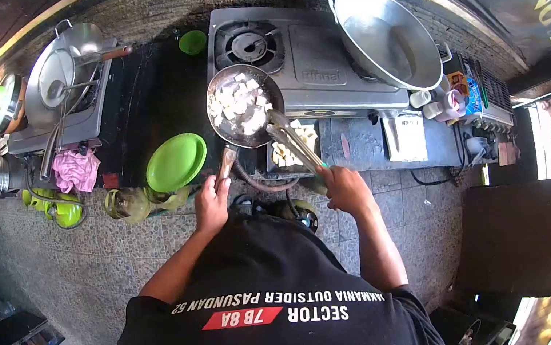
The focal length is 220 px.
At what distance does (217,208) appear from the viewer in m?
0.474

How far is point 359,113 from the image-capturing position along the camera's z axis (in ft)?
2.464

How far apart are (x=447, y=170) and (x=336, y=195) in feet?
6.484

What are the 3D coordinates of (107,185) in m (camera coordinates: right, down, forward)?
(-0.663, 0.058, 0.700)

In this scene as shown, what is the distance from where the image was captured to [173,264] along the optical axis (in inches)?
15.47

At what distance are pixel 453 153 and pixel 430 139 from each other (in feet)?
0.758

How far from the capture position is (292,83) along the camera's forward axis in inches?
25.34

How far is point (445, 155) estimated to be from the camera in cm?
95.3

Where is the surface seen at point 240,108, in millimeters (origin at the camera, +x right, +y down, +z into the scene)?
(-94, -172, 576)

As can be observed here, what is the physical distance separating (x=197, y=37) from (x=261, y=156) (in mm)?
564

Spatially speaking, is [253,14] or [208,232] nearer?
[208,232]

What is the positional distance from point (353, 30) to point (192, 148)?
70.3 centimetres

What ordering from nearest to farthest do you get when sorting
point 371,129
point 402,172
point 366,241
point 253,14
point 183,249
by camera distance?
point 366,241 < point 183,249 < point 253,14 < point 371,129 < point 402,172

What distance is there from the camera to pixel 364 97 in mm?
694

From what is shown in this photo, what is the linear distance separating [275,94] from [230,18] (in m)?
0.349

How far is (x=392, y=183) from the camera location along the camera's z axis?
5.179ft

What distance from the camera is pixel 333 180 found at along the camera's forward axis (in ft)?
1.436

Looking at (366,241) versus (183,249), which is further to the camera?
(183,249)

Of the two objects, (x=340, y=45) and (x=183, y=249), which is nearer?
(x=183, y=249)

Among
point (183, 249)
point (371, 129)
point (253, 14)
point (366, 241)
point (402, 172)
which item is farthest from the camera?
point (402, 172)

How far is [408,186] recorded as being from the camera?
159.0 centimetres

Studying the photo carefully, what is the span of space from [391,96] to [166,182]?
0.866 m

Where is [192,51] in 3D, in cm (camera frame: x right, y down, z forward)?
(-33.1, -48.6, 75.8)
